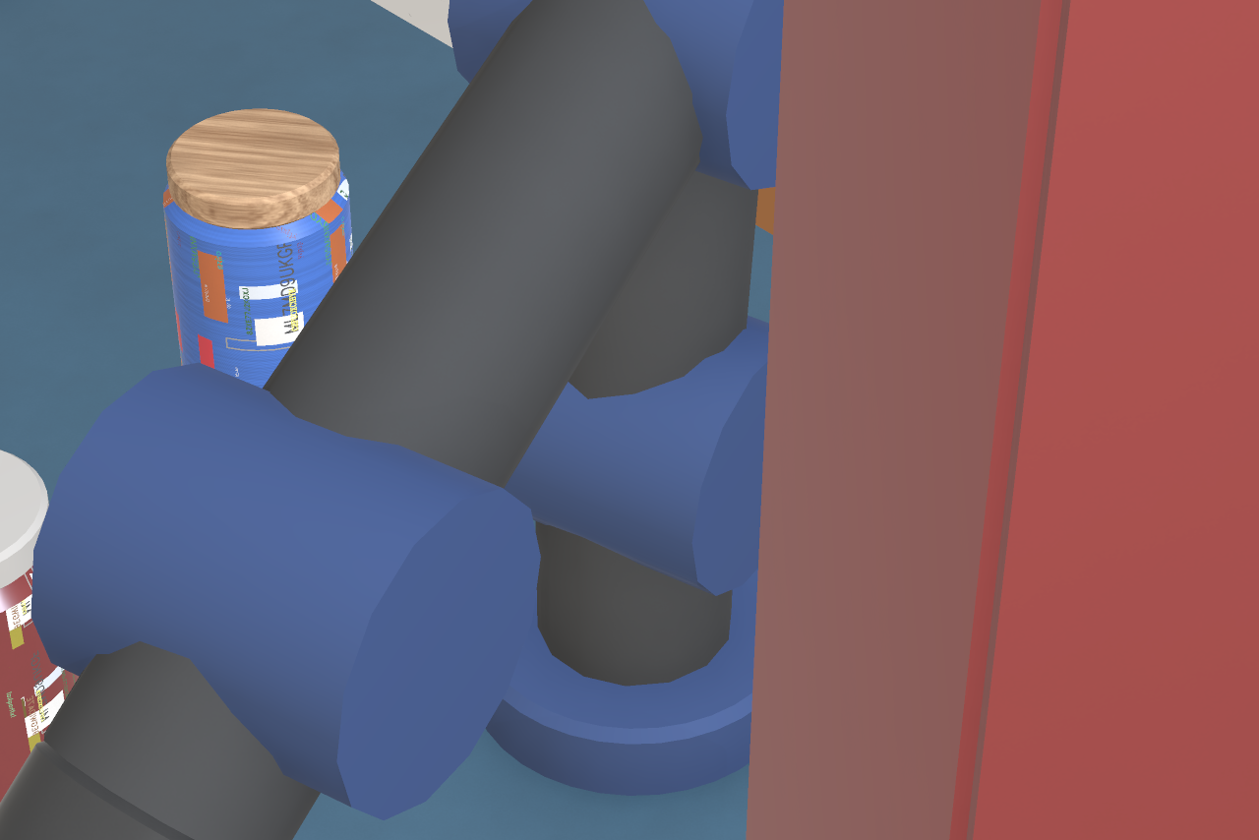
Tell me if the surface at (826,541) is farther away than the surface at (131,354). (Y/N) N
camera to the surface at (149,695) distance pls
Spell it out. thirty inches
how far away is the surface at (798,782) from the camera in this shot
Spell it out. thirty-three inches
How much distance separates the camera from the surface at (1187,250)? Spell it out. nineteen inches
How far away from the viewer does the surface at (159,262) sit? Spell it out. fifty-three inches
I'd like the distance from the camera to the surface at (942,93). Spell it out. twenty-two inches
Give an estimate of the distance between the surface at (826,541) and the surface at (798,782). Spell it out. four inches
